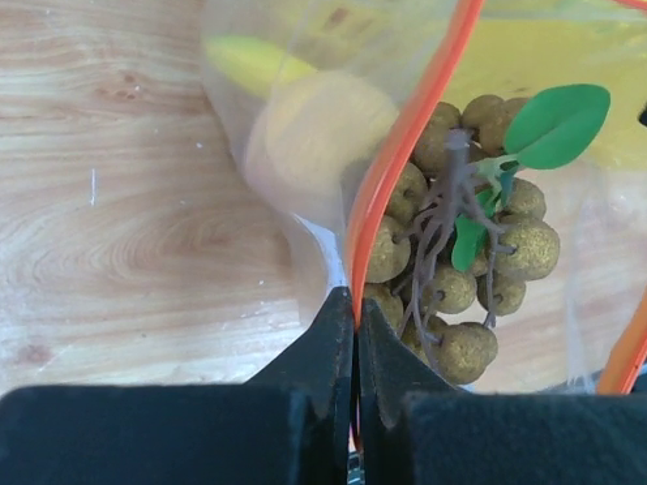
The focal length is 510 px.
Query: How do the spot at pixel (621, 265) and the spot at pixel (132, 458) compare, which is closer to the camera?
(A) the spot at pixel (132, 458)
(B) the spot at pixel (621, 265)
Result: (A)
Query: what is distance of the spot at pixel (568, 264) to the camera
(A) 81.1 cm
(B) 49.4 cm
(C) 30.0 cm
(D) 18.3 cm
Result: (B)
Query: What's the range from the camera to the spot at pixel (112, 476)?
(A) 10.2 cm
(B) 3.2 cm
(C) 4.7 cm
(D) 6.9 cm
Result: (B)
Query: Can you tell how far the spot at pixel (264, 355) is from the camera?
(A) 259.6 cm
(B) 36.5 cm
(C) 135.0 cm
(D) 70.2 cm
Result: (B)
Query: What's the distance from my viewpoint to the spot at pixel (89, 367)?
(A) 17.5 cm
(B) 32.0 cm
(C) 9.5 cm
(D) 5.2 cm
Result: (B)
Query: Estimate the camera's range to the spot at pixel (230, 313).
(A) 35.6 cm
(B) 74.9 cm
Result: (A)
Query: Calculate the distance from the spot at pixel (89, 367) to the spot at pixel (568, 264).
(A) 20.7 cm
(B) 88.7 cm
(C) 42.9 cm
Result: (C)
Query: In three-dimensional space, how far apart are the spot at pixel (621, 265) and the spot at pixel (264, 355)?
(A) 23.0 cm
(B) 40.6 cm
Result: (B)
